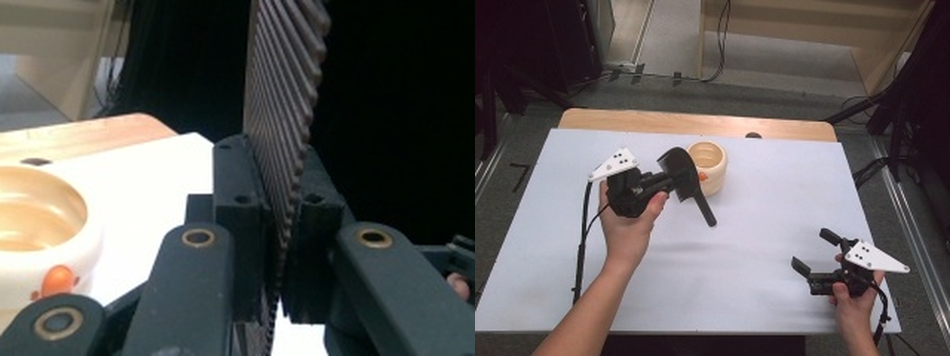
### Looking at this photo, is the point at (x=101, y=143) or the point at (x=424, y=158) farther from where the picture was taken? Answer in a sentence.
From the camera's viewpoint, the farther of the point at (x=101, y=143) and the point at (x=424, y=158) is the point at (x=424, y=158).

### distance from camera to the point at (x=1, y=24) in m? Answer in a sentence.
The point at (x=1, y=24) lies at roughly 1.468 m from the camera.

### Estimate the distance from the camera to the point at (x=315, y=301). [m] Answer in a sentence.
The estimated depth of the point at (x=315, y=301) from the camera is 0.090 m.

